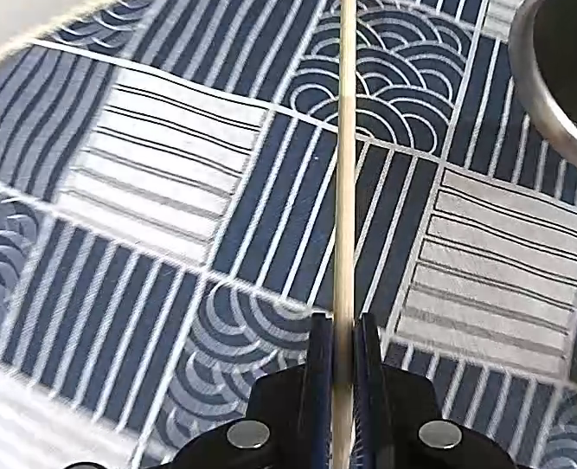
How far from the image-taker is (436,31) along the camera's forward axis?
231 millimetres

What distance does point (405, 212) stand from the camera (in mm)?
213

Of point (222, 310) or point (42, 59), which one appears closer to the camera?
point (222, 310)

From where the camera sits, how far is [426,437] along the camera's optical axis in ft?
0.240

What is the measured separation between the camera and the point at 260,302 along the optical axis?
20.7 cm

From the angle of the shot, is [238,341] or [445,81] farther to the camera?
[445,81]

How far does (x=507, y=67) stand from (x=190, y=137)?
5.83 inches

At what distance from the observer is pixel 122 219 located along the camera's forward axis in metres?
0.216

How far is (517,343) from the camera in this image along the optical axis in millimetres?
199

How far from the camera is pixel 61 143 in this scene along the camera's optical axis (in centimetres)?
22.5

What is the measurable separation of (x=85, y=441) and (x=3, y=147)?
0.137 meters

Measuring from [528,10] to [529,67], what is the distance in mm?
33

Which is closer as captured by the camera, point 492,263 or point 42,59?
point 492,263

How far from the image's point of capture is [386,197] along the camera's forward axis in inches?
8.44

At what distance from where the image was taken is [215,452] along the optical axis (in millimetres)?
71

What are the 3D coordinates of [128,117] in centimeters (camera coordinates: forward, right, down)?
(22.6, -7.2, -5.1)

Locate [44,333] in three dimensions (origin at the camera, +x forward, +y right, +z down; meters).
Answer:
(0.207, -0.103, 0.043)

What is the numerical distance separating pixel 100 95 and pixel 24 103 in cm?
4.2

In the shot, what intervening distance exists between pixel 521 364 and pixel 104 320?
169 millimetres

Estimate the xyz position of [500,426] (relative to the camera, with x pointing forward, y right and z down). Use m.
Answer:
(0.192, 0.083, 0.078)

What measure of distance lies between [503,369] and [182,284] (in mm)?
133
